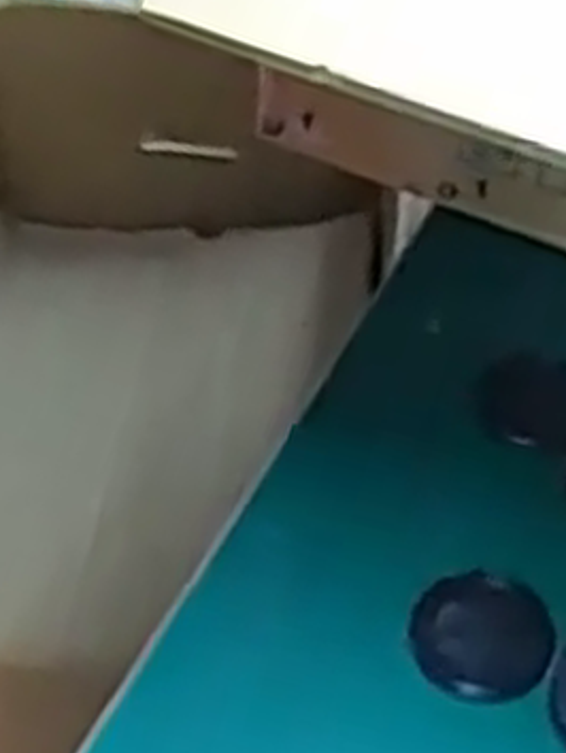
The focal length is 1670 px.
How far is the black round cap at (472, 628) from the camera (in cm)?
58.4
